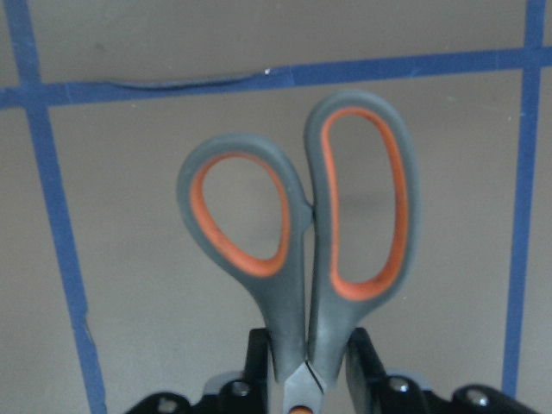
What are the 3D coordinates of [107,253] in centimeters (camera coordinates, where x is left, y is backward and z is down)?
(8.5, -20.1, 2.2)

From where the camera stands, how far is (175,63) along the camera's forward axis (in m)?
0.184

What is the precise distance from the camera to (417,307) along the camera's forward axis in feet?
0.733

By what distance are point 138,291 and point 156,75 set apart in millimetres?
108

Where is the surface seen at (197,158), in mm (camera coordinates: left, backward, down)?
(35, -173, -22)

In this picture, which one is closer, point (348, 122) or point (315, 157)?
point (315, 157)

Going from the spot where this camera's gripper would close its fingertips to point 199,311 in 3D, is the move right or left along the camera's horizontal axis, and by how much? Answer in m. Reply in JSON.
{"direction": "left", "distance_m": 0.053}

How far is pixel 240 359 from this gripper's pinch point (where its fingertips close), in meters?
0.073

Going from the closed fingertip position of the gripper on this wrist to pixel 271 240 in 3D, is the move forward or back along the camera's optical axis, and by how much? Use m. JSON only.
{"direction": "forward", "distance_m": 0.046}

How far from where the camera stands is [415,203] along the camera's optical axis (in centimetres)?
20.1

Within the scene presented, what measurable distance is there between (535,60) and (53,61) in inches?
9.06

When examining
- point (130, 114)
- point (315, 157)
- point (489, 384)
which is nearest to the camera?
point (315, 157)

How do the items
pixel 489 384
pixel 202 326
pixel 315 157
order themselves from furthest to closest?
pixel 489 384 → pixel 202 326 → pixel 315 157

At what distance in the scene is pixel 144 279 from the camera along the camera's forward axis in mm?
206

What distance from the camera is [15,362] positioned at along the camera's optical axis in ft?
0.687

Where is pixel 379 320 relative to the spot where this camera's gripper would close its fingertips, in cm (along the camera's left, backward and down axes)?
(-4.5, -6.2, 0.4)

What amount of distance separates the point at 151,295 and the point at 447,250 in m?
0.159

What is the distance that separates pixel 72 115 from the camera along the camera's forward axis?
0.185m

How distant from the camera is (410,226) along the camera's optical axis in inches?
7.95

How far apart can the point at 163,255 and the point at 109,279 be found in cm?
3.0

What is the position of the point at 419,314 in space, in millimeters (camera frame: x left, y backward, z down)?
(-80, -224, 59)

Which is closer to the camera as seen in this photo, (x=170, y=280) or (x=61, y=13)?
(x=61, y=13)

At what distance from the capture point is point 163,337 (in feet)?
0.701

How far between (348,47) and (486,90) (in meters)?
0.073

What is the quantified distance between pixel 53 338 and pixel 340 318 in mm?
157

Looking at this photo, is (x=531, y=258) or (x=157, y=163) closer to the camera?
(x=157, y=163)

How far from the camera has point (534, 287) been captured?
0.746 ft
